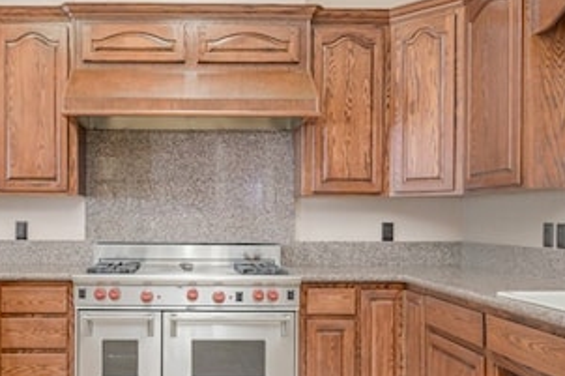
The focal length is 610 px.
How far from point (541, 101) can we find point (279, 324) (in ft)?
5.28

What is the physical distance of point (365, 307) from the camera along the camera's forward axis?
334cm

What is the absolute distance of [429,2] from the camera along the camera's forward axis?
3.53m

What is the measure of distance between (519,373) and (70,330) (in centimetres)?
213

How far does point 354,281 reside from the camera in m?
3.33

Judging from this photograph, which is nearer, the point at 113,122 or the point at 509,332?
the point at 509,332

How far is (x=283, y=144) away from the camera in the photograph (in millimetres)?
3875

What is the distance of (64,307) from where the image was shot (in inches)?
122

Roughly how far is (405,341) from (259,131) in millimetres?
1514

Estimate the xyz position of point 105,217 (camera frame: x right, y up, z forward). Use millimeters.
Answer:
(-1104, -186, 3682)

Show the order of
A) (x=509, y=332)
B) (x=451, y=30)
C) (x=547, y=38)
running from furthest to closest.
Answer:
(x=451, y=30) → (x=547, y=38) → (x=509, y=332)

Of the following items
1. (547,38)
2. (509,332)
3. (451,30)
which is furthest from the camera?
(451,30)

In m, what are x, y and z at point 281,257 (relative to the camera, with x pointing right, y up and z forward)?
(-0.02, -0.44, 3.84)

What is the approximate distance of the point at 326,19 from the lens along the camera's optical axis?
11.9 feet

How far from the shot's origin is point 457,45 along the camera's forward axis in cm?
344

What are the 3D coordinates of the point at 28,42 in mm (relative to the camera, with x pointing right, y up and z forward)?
(-1435, 826, 3341)

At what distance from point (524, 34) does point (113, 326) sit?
2.39m

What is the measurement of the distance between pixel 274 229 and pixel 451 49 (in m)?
1.42

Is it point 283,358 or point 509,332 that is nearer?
point 509,332

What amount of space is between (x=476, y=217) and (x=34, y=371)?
273 centimetres

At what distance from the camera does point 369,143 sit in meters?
3.65

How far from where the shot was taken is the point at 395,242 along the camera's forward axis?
401 cm
